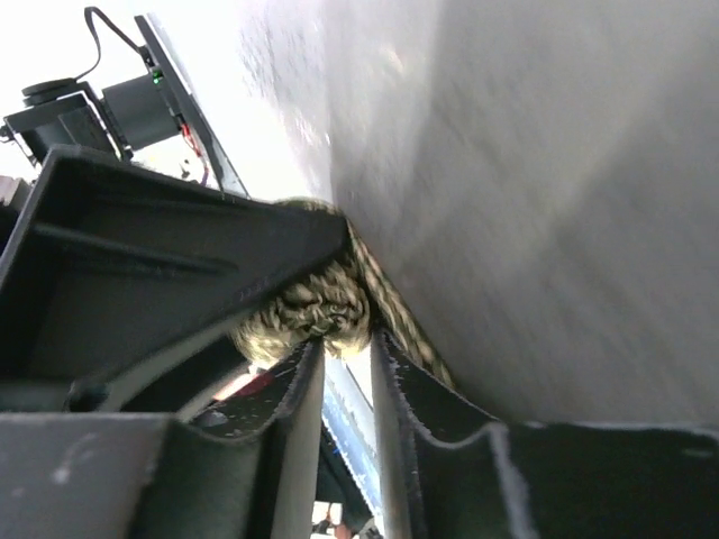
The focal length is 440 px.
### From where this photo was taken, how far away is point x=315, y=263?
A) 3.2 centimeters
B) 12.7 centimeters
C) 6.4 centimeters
B)

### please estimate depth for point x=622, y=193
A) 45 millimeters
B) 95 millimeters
A)

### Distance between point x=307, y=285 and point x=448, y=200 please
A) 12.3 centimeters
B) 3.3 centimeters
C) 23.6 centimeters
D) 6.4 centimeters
D)

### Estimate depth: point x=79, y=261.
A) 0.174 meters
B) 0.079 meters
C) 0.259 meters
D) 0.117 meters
D)

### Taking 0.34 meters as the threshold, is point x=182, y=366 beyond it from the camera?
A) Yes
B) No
B)

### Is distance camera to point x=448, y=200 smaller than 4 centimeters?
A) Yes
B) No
B)

